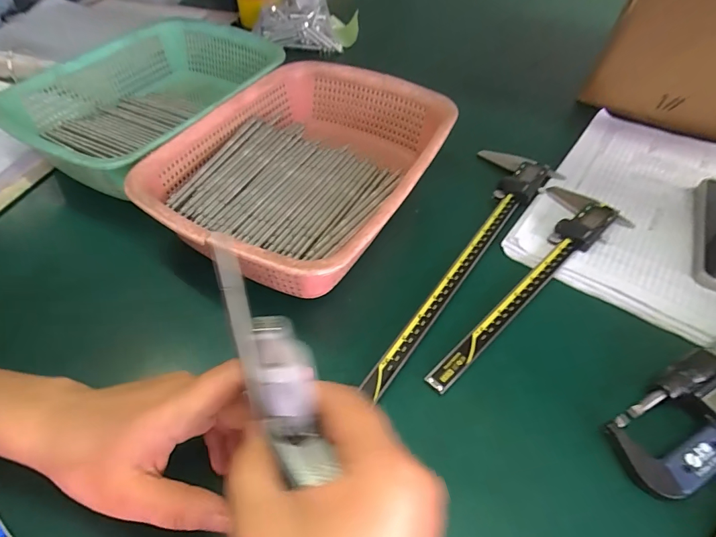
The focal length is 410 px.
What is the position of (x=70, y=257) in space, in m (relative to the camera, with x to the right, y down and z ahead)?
(-0.277, -0.011, 0.364)

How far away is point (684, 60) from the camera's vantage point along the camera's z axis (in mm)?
542

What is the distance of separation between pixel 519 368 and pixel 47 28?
29.78 inches

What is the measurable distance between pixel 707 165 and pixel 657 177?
5.9 cm

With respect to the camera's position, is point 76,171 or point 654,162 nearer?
point 76,171

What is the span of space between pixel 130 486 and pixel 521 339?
0.946 feet

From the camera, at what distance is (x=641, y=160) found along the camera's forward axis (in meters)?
0.50

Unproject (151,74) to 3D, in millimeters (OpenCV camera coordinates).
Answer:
(-280, -261, 520)

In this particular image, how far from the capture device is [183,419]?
7.45 inches

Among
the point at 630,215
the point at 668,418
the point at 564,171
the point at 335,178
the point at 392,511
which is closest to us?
the point at 392,511

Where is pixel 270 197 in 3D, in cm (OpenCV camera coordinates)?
(-8.0, -6.4, 36.0)

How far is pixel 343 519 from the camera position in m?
0.14

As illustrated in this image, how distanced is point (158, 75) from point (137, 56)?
0.133 feet

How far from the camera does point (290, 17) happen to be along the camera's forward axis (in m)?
0.62

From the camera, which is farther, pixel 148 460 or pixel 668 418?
pixel 668 418

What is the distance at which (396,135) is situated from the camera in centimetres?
48.7

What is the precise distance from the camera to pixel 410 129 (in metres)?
0.47

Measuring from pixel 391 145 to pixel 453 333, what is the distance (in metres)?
0.26

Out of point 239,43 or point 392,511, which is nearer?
point 392,511

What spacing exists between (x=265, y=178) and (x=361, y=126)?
180mm

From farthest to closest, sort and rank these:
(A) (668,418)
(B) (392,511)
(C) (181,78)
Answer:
(C) (181,78), (A) (668,418), (B) (392,511)

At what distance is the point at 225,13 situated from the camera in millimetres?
706

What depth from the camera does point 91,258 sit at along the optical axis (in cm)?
36.6
